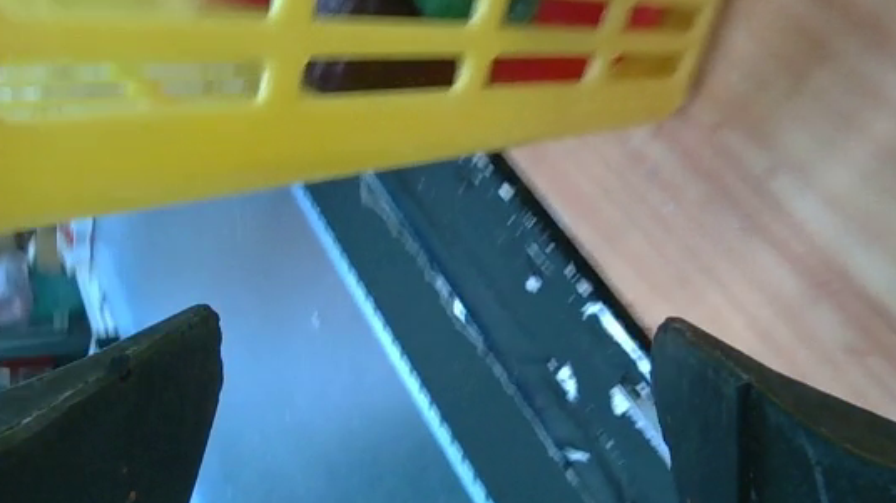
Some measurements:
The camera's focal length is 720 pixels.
1. Left or right: where is the basket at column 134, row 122 relative to the jaws?
(1) right
(2) left
(2)
2. In the direction the gripper is pointing, how far off is the basket?
(1) 0.6 inches
(2) 1.5 inches
(3) 2.4 inches
(4) 1.0 inches
(1)
